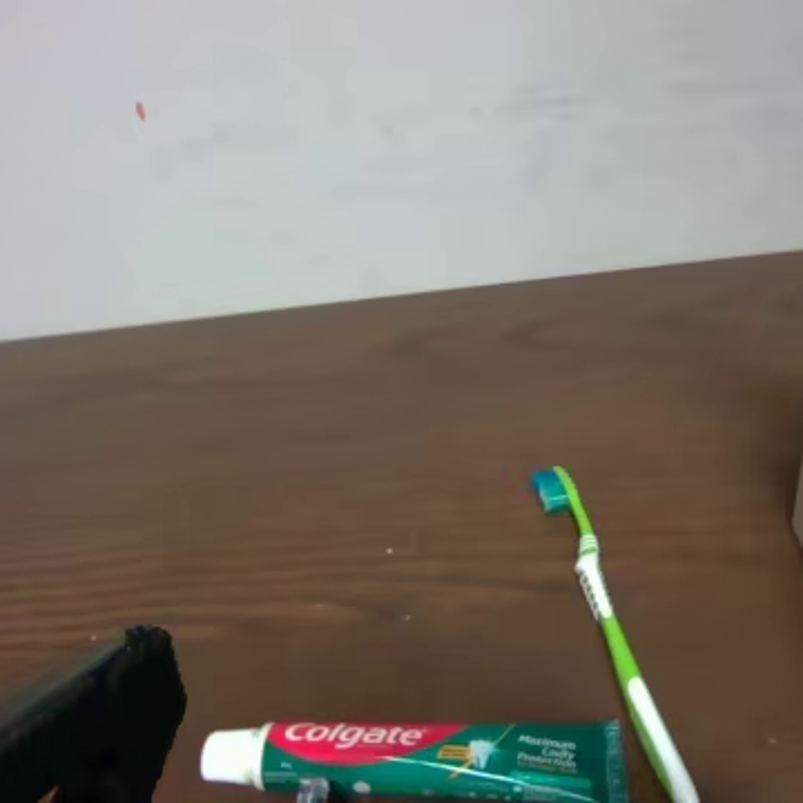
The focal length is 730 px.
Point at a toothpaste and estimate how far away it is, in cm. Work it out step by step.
Location: (511, 759)
Edges: (201, 761), (621, 761)
Span in the image = 621 - 201 = 420 px
Actual span ≈ 14.9 cm
Depth = focal length · actual span / span in the image = 730 · 14.9 / 420 = 25.9 cm
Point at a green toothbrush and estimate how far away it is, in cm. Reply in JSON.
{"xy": [556, 489], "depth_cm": 37.6}
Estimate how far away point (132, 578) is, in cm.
35.8
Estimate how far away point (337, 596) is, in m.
0.338
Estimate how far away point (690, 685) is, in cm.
28.3
